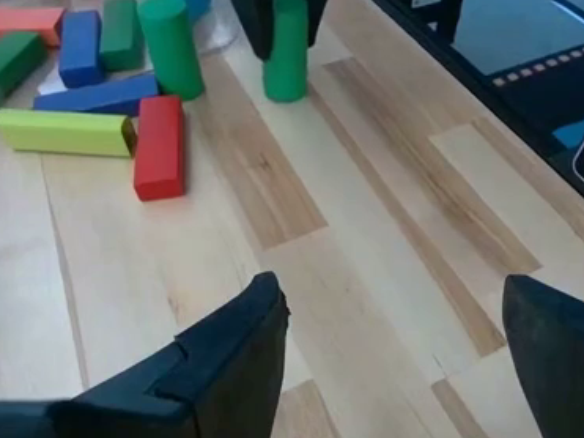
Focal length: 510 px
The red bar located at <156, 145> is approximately 27 millimeters in width.
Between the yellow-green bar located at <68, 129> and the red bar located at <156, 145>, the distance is 50 millimeters.
